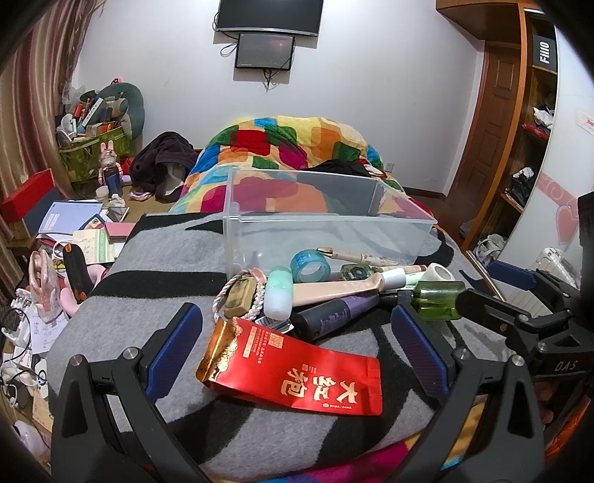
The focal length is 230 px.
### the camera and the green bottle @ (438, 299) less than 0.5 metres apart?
yes

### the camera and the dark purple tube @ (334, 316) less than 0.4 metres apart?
yes

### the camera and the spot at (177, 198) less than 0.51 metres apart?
no

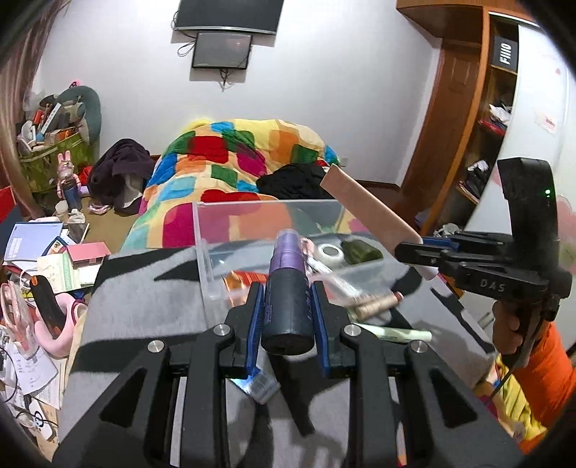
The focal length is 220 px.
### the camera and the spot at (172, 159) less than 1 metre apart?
yes

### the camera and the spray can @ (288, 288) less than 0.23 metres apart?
yes

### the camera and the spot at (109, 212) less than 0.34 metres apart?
no

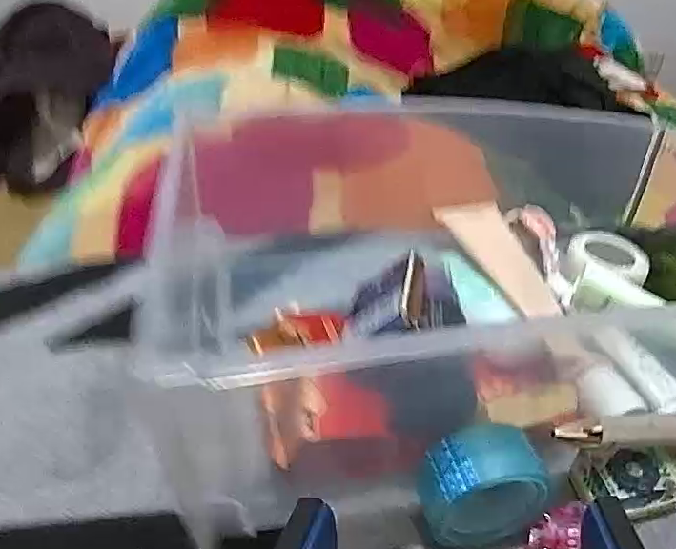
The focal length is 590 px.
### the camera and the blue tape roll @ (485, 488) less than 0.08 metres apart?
no

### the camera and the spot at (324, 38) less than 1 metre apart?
yes

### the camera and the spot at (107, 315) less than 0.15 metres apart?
no

